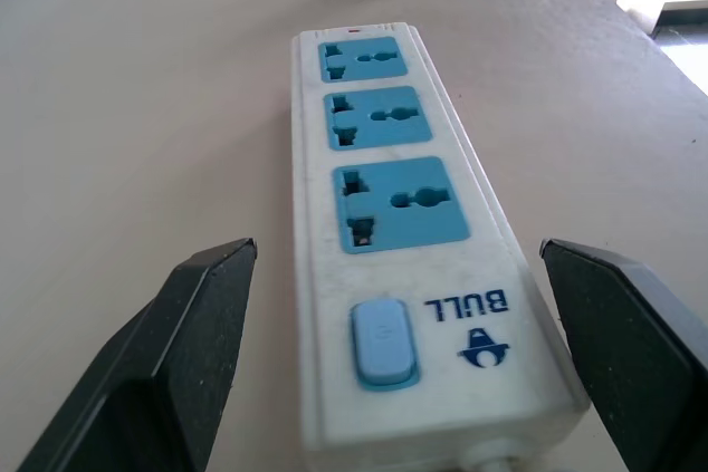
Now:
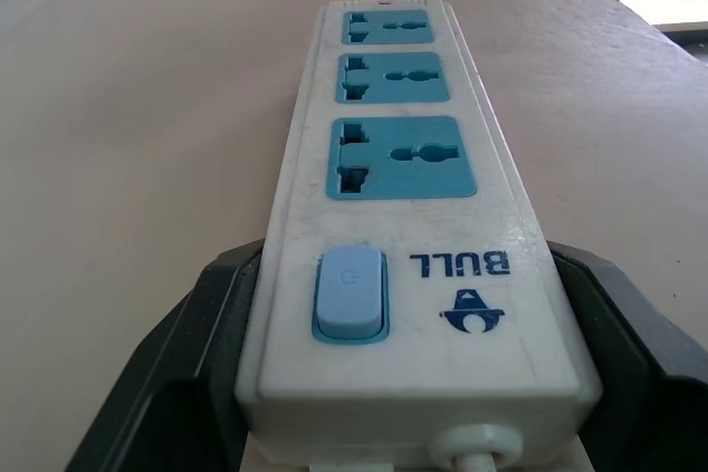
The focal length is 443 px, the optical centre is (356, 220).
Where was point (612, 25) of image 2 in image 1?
[598, 18]
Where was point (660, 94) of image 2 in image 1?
[634, 88]
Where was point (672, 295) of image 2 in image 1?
hidden
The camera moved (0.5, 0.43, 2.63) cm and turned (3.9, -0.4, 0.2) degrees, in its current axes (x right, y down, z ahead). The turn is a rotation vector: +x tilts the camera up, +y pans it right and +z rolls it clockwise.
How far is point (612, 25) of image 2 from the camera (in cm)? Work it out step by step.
In image 1: (598, 18)
Lens distortion: small
Corrected for the turn = (598, 18) rotated by (-3.9, 0.4, -0.2) degrees = (595, 52)
Disparity in y = 52 - 25 = 27 px
Pixels from centre = 52 - 220 = -168 px
Depth = (focal length * move down - pixels from centre * move ahead) / disparity = (443 * 0.43 - (-168) * 2.63) / 27 = (190.49 - (-441.84)) / 27 = 632.33 / 27 = 23.4 cm
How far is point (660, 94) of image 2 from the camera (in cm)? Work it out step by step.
In image 1: (634, 88)
Lens distortion: small
Corrected for the turn = (634, 88) rotated by (-3.9, 0.4, -0.2) degrees = (633, 119)
Disparity in x = 633 - 660 = -27 px
Pixels from centre = 633 - 356 = 277 px
Depth = (focal length * move right - pixels from centre * move ahead) / disparity = (443 * 0.5 - 277 * 2.63) / (-27) = (221.5 - 728.51) / (-27) = -507.01 / (-27) = 18.8 cm
